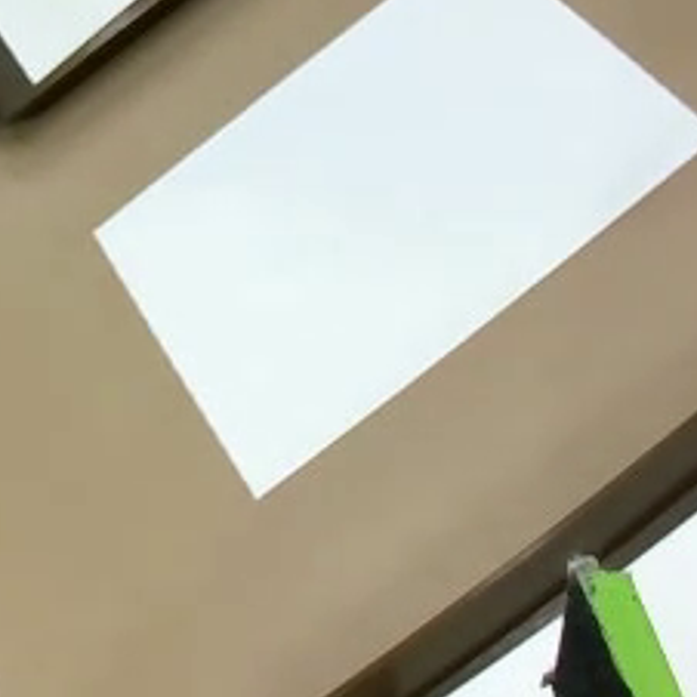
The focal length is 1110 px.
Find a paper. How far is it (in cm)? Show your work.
Pixel: (380, 205)
Endpoints: (177, 366), (597, 32)
Apparent span = sqrt((597 - 177)^2 + (366 - 32)^2) = 537 px
Actual span: about 29.4 cm
Distance = focal length * actual span / apparent span = 1110 * 29.4 / 537 = 60.8 cm
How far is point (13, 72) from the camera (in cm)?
76.0
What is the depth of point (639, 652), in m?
0.11
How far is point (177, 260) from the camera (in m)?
0.63
